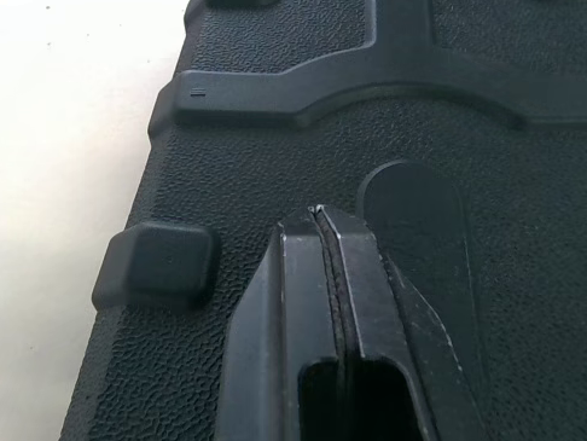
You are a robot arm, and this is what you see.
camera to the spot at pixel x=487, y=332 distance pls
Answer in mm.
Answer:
93
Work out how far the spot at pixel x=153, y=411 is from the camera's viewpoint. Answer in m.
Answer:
0.089
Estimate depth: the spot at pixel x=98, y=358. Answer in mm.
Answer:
92
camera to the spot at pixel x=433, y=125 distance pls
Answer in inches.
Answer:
4.5
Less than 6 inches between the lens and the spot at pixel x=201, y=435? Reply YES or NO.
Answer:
YES
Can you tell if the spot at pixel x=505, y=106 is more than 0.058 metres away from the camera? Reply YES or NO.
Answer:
YES
